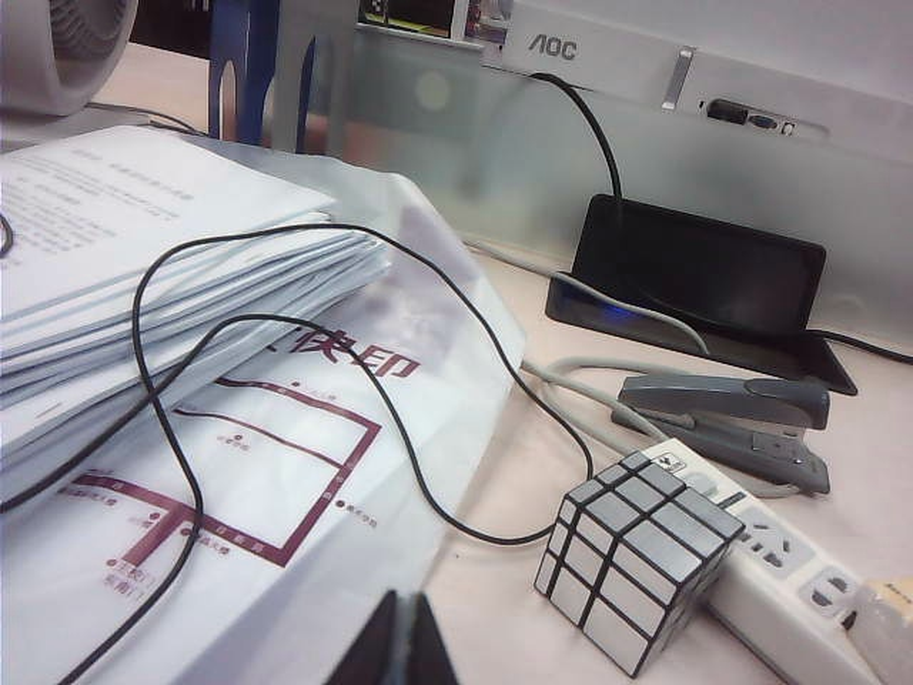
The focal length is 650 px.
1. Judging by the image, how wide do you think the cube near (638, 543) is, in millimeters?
Around 70mm, I'd say.
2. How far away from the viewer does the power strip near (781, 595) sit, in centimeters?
27.7cm.
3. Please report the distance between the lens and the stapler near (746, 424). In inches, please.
The depth is 15.9in.
